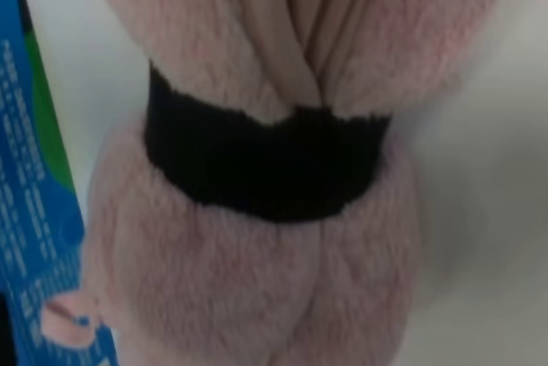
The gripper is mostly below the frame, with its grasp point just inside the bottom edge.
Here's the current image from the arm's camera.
the towel at (263, 284) offset from gripper (L/R) - 0.3 inches to the left
gripper advance to level with the towel at (263, 284) - 1.3 inches
